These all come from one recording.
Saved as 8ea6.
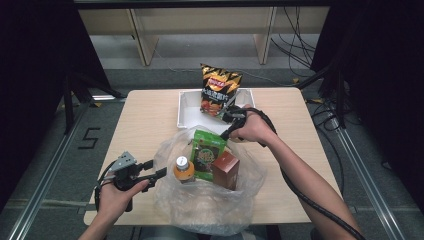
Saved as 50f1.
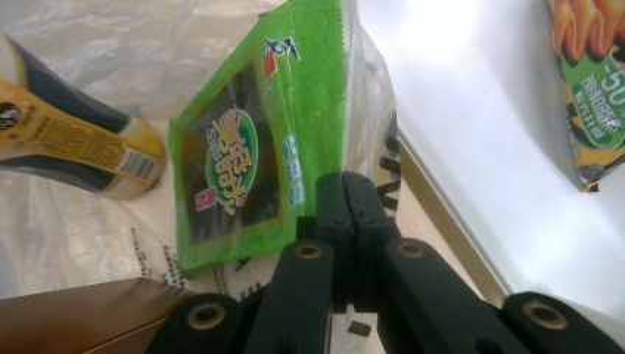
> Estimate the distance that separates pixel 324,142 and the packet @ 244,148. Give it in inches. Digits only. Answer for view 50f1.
2.4
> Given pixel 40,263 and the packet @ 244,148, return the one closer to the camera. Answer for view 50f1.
packet @ 244,148
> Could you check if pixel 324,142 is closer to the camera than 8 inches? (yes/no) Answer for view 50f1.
Yes.
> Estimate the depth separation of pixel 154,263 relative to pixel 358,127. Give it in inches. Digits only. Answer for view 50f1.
3.6
